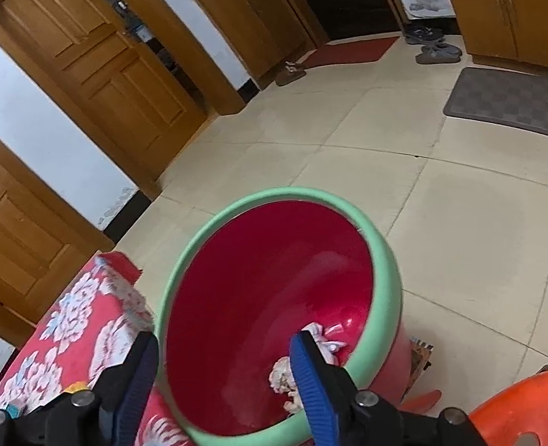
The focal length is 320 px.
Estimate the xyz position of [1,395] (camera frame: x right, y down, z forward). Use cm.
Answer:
(-46.4, 29.1, 33.1)

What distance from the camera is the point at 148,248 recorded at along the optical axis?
1.54 metres

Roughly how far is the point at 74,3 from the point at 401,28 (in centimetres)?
225.5

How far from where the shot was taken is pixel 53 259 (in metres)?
1.71

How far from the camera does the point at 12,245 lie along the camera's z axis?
1.51m

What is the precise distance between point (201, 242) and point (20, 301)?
6.953 ft

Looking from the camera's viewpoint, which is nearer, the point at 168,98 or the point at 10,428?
the point at 10,428

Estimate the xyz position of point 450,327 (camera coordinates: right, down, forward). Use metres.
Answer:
(0.416, 0.221, 0.620)

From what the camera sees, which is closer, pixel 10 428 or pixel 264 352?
pixel 10 428

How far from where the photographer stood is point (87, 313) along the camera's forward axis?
34.4cm

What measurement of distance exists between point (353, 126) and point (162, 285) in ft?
3.59

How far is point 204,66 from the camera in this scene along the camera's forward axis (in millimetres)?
1959

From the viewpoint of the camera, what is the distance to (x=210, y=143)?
6.739 ft

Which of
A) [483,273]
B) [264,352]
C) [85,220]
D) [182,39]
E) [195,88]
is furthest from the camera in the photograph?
[195,88]

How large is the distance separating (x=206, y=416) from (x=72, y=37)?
2.30 meters

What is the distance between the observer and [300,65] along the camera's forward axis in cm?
226.2

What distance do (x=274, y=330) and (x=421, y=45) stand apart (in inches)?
78.29

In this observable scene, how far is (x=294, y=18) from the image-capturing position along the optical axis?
7.443 ft

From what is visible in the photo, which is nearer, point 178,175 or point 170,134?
point 178,175

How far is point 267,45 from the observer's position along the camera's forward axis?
7.208 ft

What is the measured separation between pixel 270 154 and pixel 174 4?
129.2 cm

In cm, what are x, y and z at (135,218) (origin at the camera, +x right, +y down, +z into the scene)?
(-86.4, -3.8, 185.2)

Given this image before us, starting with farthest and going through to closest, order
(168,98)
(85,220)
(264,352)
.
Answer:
(168,98)
(85,220)
(264,352)
